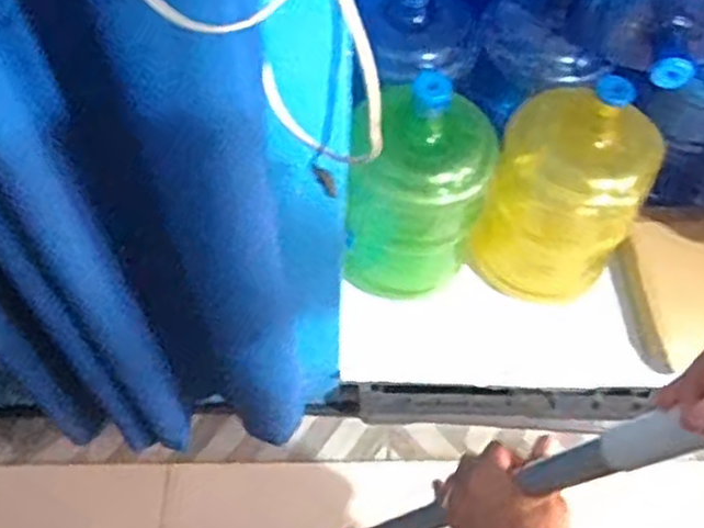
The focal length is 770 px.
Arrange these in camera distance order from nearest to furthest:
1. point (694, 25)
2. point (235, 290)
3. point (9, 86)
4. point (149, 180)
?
point (9, 86) → point (149, 180) → point (235, 290) → point (694, 25)

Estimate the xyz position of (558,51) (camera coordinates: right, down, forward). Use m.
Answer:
(0.359, -0.374, 1.348)

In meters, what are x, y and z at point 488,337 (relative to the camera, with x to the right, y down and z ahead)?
(0.262, 0.140, 1.530)

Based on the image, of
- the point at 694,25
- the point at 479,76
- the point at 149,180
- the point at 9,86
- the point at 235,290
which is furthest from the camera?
the point at 479,76

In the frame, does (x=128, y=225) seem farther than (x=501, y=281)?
No

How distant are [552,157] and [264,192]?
542 mm

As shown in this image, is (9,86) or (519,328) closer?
(9,86)

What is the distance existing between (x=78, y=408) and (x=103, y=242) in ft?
1.65

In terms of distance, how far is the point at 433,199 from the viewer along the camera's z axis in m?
1.23

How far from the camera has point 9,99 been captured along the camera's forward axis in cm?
65.6

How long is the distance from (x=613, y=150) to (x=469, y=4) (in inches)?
14.37

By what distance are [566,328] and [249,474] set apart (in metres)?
0.67

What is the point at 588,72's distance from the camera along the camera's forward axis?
134.9 centimetres

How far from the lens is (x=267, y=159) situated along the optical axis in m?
0.85

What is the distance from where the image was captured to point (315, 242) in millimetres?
971

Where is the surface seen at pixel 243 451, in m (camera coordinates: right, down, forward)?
(-0.212, 0.362, 1.511)

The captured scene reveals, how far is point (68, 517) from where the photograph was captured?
1.45m

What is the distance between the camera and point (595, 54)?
132.4 cm

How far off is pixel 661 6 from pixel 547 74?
0.798 ft

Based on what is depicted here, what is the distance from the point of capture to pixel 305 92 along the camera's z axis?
72.7 centimetres

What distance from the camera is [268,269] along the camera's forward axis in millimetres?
996

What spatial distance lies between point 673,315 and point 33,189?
3.693 ft

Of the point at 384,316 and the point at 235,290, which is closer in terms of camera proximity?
the point at 235,290
